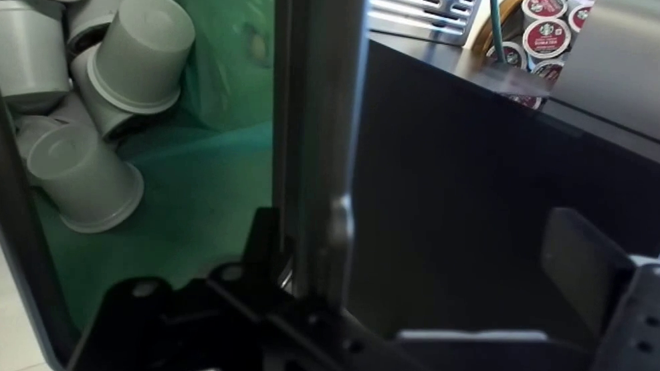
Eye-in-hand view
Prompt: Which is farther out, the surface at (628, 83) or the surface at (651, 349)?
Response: The surface at (628, 83).

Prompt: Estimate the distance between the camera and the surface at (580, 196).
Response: Roughly 289 millimetres.

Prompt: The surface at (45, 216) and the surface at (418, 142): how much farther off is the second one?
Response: Roughly 104 millimetres.

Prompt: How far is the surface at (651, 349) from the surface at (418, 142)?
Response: Roughly 284 millimetres.

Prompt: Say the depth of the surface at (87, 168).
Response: Roughly 251 millimetres.

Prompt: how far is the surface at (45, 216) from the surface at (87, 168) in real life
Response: Roughly 38 millimetres.

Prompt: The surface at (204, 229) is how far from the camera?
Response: Roughly 268 millimetres.

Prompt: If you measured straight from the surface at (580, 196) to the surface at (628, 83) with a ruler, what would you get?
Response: Roughly 107 millimetres.

